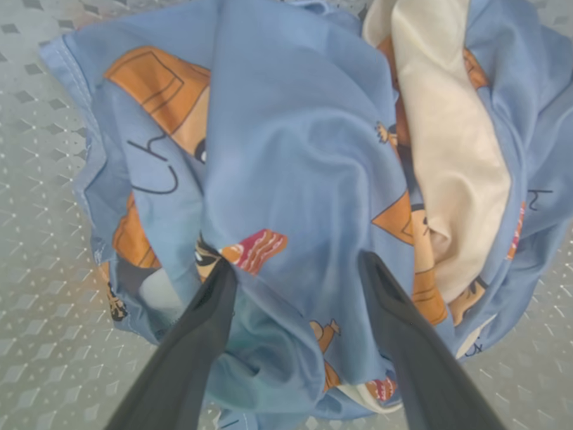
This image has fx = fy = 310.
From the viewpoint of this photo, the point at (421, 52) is 10 cm away.
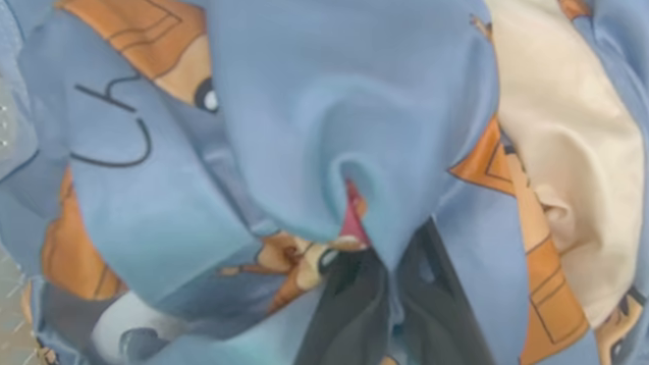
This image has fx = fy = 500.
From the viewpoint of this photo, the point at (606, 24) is 12 cm away.
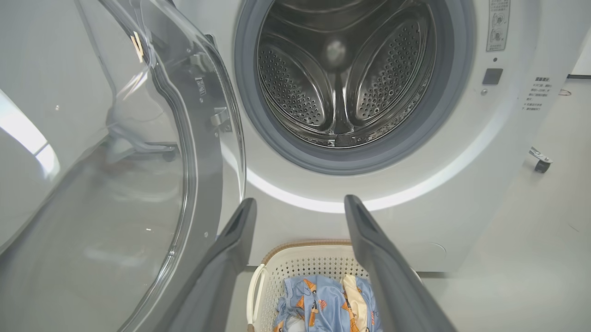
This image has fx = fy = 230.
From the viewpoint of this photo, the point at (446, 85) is 32 cm away.
